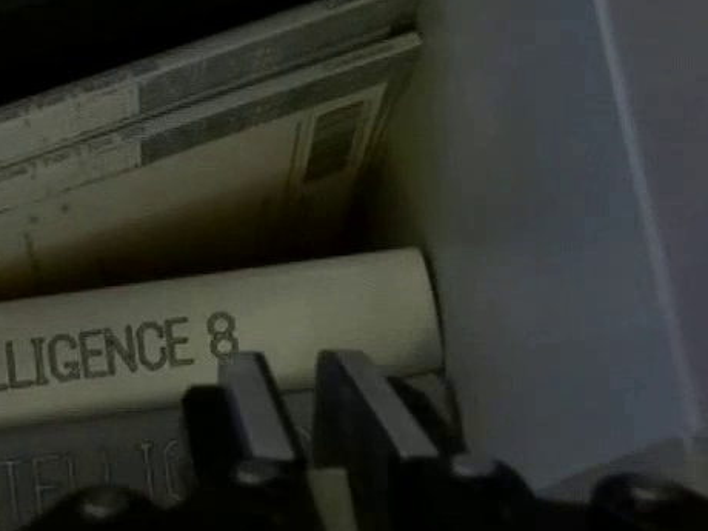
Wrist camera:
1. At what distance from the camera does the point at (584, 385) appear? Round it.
around 24 cm
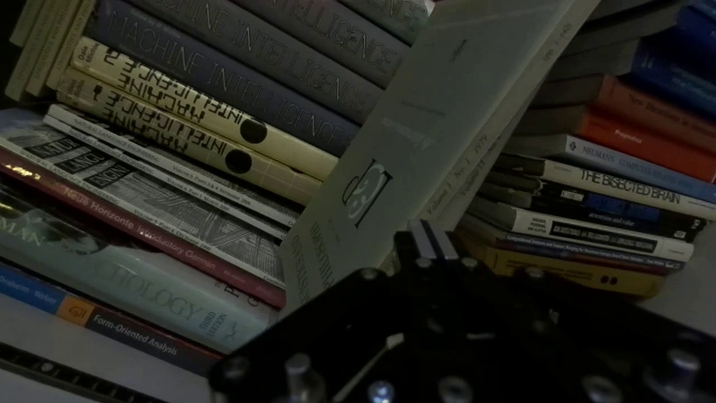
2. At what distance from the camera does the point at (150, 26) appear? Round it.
around 31 cm
